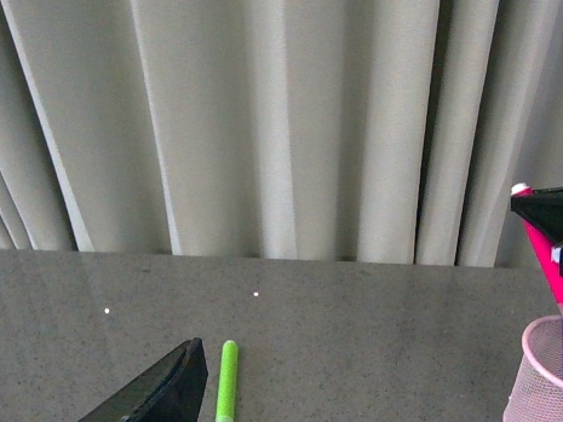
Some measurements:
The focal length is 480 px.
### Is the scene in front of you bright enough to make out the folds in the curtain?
Yes, the light is good enough for the curtain's folds to show clearly.

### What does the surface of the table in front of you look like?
It is dark grey with fine speckles and a couple of small white spots.

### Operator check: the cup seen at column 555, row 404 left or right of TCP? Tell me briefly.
Right, I think.

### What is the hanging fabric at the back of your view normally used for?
It is a curtain, normally used to cover a window or screen off a space.

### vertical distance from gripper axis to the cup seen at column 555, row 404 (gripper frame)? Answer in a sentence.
Nudge it 206 millimeters down.

